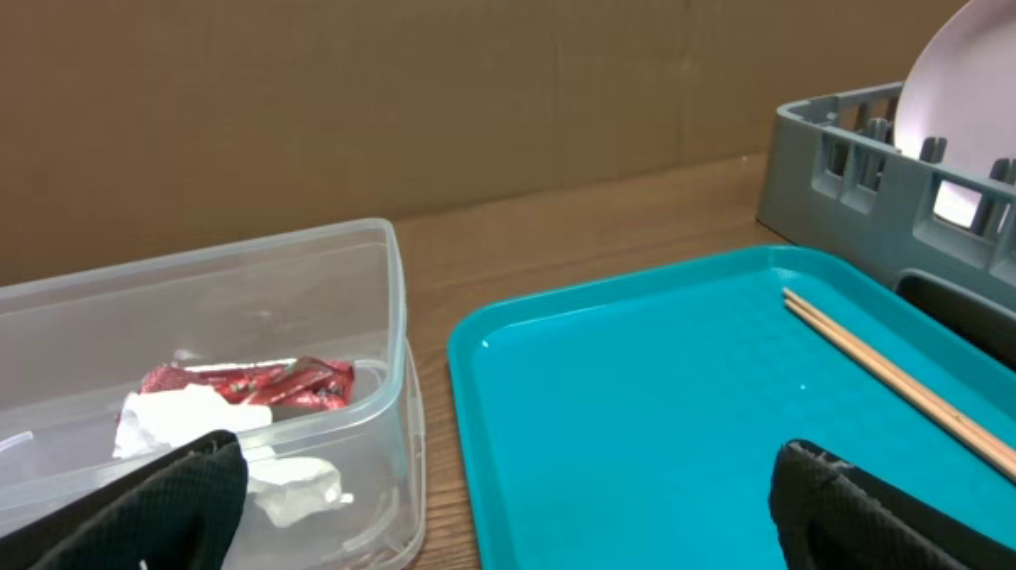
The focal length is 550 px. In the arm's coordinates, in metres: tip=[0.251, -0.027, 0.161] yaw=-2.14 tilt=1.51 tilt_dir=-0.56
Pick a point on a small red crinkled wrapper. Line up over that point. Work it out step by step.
Small red crinkled wrapper: pixel (309, 383)
Spot straight below the gripper: below the image
Error right in the image: about -0.137 m
Error up in the image: about 0.186 m
Image right, in the arm's axes = (cos(yaw), sin(yaw)) = (cos(-2.14), sin(-2.14)) = (-0.539, -0.842)
Image up, in the arm's axes = (-sin(yaw), cos(yaw)) = (0.842, -0.539)
Move = error right * image right + error up * image up = -0.137 * (-0.539, -0.842) + 0.186 * (0.842, -0.539) = (0.230, 0.015) m
New position = tip + move = (0.251, -0.027) + (0.230, 0.015) = (0.481, -0.012) m
Distance to move = sqrt(0.230^2 + 0.015^2) = 0.230 m
Lined up before the move (within 0.02 m)? 0.230 >= 0.02, so no
